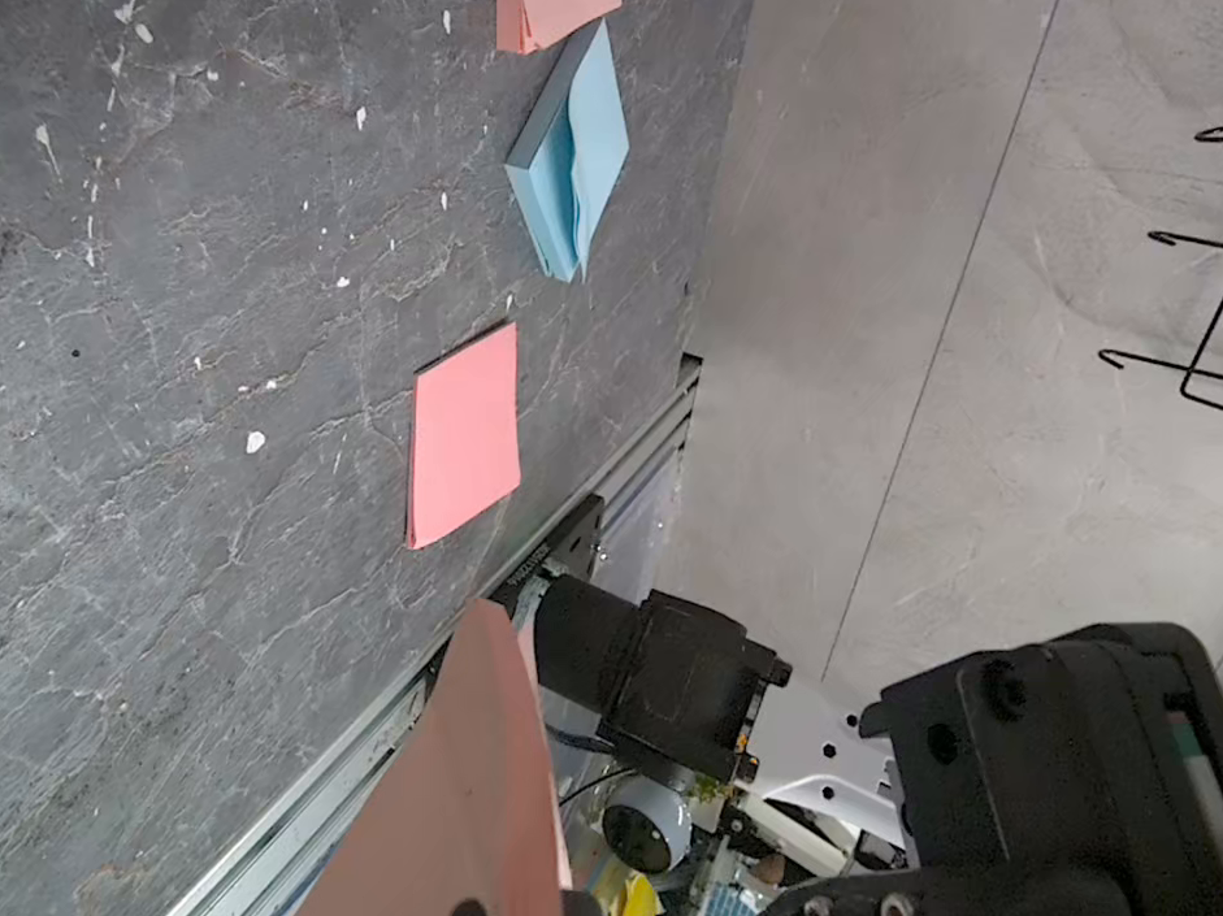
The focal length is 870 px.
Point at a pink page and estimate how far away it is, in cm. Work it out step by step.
Pixel: (471, 389)
Endpoints: (462, 524), (473, 342)
Size in pixels = √((473 − 462)² + (524 − 342)²) = 182 px
Actual size ≈ 7.9 cm
Depth = focal length × actual size ÷ size in pixels = 870 × 7.9 ÷ 182 = 37.8 cm
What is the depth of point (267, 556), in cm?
28.3
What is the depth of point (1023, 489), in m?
0.658
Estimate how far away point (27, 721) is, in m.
0.216
